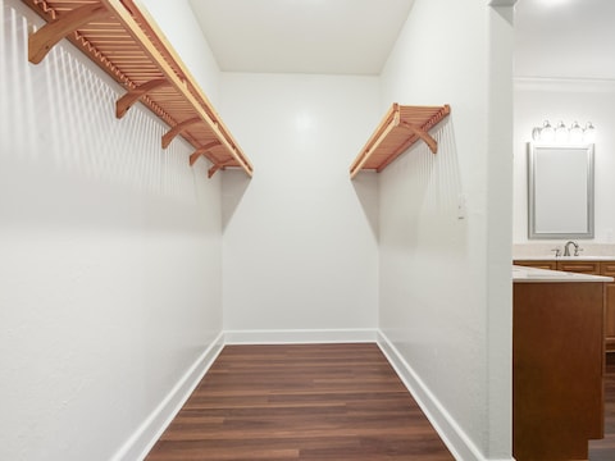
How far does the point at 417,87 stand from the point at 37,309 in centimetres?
251

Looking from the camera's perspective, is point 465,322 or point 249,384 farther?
point 249,384

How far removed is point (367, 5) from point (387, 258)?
220 centimetres

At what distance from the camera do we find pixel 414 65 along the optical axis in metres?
2.60

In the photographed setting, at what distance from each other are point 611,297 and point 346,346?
2.64 meters

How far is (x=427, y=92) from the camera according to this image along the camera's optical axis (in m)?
2.32

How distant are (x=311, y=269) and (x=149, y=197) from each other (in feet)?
7.37

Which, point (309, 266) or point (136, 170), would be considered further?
point (309, 266)

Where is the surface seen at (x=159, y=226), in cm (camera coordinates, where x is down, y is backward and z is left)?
(-3, -206, 84)

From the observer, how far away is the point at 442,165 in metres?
2.04

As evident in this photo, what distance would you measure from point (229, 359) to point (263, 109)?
259 cm

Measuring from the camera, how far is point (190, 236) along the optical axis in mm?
2659

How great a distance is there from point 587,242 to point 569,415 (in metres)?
2.94

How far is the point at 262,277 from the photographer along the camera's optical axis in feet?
12.8

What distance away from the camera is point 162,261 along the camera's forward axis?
2.10m

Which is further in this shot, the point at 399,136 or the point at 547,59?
the point at 547,59

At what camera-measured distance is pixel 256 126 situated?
12.7 ft

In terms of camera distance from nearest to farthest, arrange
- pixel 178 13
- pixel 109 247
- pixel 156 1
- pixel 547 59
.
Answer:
1. pixel 109 247
2. pixel 156 1
3. pixel 178 13
4. pixel 547 59

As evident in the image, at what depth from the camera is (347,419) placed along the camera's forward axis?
2.21m

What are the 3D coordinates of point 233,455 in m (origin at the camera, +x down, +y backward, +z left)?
(1.18, -1.88, 0.38)

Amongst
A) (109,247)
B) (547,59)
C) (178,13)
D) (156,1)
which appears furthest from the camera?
(547,59)

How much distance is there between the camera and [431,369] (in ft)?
7.35

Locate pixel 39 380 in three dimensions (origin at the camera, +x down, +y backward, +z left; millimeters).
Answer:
(457, -1115, 811)
